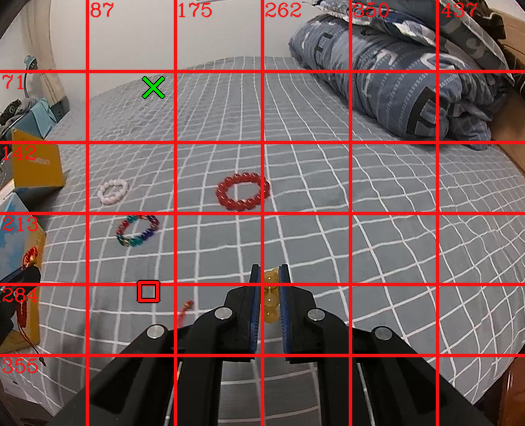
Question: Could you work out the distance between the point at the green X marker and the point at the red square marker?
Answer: 994 millimetres or so.

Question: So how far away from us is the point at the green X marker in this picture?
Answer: I'd estimate 811 millimetres.

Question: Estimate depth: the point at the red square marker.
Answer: The point at the red square marker sits about 205 millimetres away.

